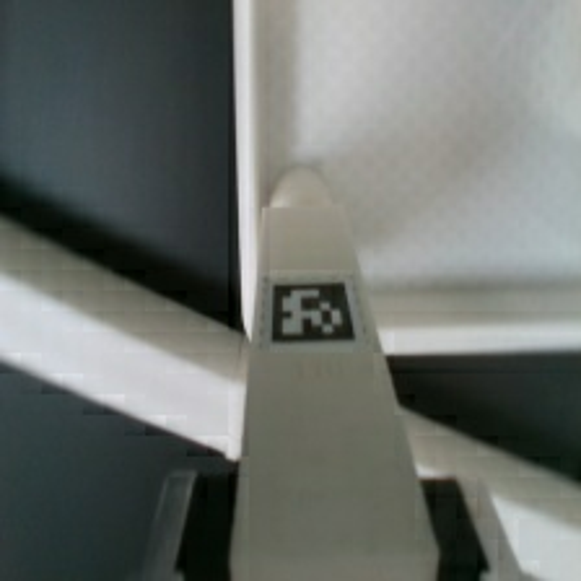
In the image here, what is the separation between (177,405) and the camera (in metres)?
0.181

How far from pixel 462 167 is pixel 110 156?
0.159 meters

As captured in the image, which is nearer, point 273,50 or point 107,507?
point 273,50

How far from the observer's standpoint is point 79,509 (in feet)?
0.725

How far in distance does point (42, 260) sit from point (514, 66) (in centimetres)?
21.3

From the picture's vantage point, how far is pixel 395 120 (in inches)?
7.16

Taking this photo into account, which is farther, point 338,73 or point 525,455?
point 525,455

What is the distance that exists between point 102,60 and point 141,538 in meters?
0.141

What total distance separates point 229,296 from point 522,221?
0.455 ft

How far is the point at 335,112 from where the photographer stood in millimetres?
181

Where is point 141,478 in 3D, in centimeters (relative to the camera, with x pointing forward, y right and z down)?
(21.8, -8.1, 5.7)

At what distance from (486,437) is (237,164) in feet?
0.488

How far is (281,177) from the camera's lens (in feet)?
0.610

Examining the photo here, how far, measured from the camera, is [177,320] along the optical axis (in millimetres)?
187

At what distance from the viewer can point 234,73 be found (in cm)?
17.9

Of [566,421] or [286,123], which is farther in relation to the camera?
[566,421]

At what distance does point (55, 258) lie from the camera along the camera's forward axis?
186mm

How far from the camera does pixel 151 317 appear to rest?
7.22 inches

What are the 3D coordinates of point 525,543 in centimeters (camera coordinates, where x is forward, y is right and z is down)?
(19.2, 10.8, 6.8)

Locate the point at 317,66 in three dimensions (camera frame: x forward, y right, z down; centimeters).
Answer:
(17.7, 1.0, -5.3)

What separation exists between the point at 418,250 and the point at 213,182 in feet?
0.319
